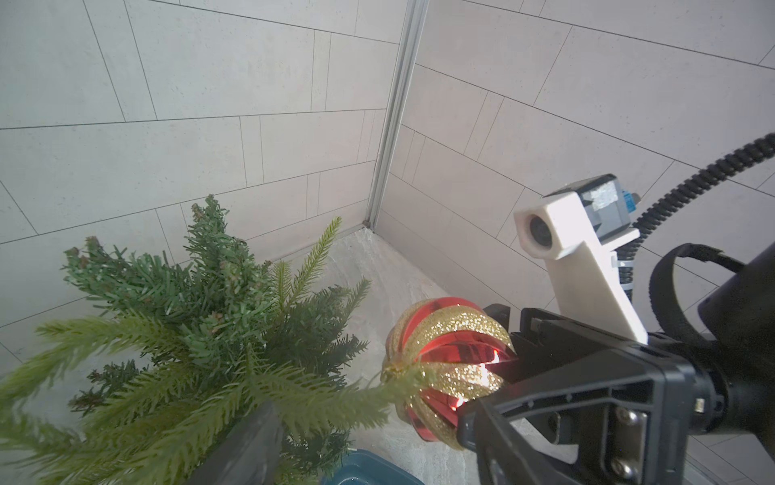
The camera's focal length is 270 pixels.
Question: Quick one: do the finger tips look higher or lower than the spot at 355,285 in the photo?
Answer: Lower.

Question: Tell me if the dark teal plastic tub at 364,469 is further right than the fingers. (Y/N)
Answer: N.

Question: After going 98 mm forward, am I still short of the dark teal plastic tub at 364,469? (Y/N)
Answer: Y.

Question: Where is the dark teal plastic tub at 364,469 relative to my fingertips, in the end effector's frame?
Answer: Left 18 mm / down 365 mm / forward 164 mm.

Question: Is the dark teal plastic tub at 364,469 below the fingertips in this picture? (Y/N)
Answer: Y.

